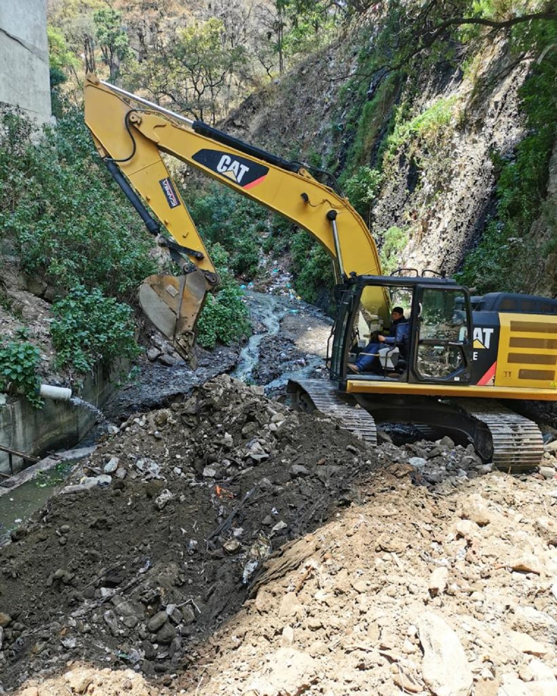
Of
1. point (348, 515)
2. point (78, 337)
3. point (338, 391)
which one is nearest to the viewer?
point (348, 515)

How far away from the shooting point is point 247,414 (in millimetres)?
5758

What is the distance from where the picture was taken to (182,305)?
20.5 ft

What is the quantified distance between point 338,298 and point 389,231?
10502 millimetres

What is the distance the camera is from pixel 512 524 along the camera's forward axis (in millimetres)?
3814

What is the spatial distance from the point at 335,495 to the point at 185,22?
49.5 meters

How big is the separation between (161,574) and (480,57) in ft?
52.9

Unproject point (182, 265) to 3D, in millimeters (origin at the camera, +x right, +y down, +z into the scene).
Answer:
(-1256, -1080, 6434)

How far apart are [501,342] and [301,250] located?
51.2ft

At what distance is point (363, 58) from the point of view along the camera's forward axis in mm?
18312

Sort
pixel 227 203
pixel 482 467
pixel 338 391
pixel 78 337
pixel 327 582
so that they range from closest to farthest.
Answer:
pixel 327 582 → pixel 482 467 → pixel 338 391 → pixel 78 337 → pixel 227 203

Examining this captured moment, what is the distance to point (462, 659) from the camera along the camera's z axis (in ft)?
8.21

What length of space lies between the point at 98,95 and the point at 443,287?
487 cm

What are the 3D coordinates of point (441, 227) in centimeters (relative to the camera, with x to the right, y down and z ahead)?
(455, -336, 1369)

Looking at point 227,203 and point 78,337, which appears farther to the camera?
point 227,203

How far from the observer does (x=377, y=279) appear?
5777mm

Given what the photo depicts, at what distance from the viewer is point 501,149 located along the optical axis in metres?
12.1

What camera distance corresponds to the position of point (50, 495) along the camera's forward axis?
598 centimetres

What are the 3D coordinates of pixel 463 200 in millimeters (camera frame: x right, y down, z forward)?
(4884, -3901, 12992)

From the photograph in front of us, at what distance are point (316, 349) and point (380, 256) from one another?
16.2 ft

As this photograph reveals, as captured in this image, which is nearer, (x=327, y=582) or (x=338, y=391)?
(x=327, y=582)

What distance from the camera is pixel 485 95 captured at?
13.3 meters

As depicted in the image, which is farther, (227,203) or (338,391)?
(227,203)
